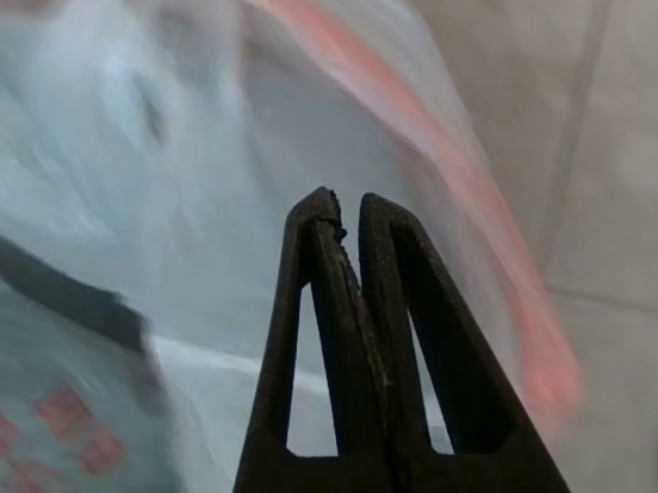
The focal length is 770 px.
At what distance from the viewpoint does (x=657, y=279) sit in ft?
1.55

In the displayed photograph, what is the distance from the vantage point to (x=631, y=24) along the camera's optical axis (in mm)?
434

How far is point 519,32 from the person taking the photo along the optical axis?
17.77 inches

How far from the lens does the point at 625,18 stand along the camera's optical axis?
43.4cm

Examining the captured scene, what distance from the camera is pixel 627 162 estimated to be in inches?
17.95

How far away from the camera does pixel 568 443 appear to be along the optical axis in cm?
52.3

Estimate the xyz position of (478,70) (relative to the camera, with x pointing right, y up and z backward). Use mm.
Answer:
(89, 105, -464)

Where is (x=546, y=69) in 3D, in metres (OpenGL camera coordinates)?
(0.126, 0.103, -0.453)

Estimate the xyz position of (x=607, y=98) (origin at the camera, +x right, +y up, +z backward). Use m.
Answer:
(0.159, 0.085, -0.449)

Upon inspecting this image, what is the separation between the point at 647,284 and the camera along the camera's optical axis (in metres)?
0.47

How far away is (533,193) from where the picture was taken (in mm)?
477

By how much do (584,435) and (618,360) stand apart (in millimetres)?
60

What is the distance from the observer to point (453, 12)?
458 mm
